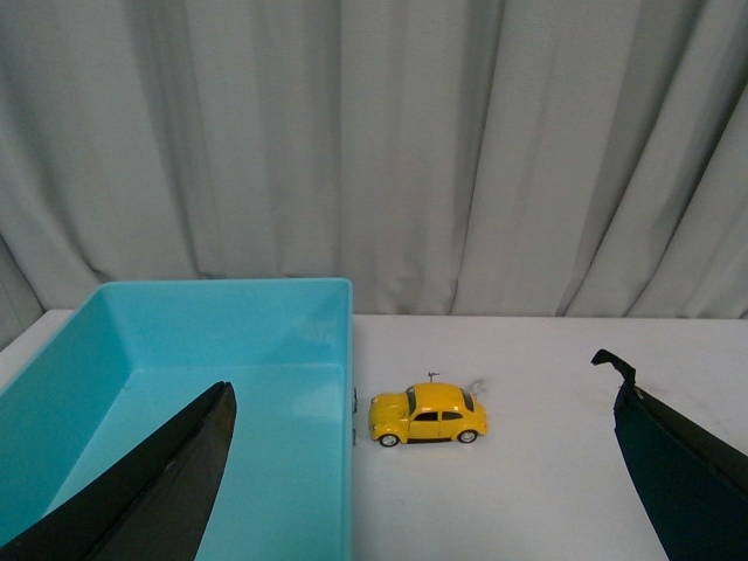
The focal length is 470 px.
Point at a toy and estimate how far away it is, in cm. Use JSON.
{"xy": [433, 411], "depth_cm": 39.5}
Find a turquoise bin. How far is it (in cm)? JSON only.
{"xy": [144, 345], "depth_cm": 47.5}
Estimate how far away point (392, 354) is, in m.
0.518
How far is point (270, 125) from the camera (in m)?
0.438
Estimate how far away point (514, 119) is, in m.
0.424
